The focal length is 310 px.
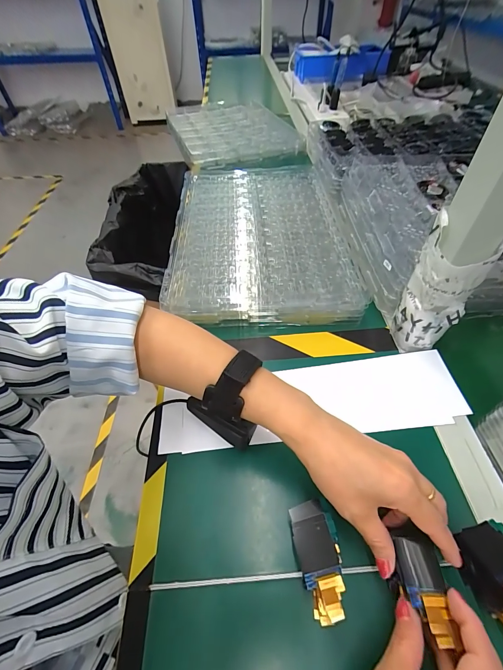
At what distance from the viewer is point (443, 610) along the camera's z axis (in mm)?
214

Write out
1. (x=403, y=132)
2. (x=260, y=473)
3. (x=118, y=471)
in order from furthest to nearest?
(x=118, y=471), (x=403, y=132), (x=260, y=473)

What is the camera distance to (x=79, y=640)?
229 millimetres

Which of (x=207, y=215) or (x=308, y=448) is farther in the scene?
(x=207, y=215)

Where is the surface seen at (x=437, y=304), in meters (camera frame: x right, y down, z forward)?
(0.193, -0.032, 0.317)

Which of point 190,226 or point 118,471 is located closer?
point 190,226

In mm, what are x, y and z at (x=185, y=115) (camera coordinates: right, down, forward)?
(-217, -717, 981)

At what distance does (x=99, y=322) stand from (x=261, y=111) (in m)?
0.94

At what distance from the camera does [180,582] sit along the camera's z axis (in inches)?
10.11

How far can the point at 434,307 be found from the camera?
0.32 m

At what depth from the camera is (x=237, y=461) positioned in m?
0.31

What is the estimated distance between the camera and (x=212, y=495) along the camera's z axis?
0.975 ft

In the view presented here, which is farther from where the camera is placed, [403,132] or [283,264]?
[403,132]

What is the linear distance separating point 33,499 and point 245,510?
0.557 ft

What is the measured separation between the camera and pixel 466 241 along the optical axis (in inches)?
10.62

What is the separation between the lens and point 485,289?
15.03 inches

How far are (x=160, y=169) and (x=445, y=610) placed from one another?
4.278 ft

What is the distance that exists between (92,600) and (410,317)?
1.286ft

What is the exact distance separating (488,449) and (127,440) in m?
1.07

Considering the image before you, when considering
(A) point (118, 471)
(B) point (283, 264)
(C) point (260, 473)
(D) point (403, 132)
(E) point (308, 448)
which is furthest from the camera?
(A) point (118, 471)

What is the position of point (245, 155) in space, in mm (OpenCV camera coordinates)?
(-17, -450, 754)

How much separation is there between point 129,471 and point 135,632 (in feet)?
2.57

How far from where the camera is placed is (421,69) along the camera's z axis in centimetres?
107.1
